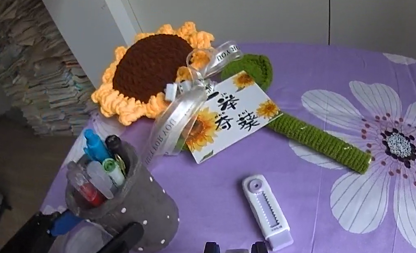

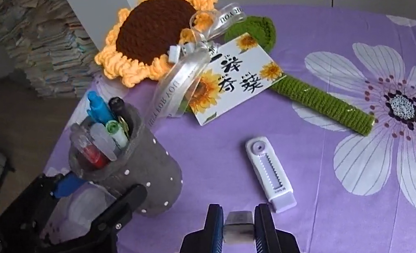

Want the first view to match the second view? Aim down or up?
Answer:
Down
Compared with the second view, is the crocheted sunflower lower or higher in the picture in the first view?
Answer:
Lower
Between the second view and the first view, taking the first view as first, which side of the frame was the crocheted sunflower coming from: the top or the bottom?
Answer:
The bottom
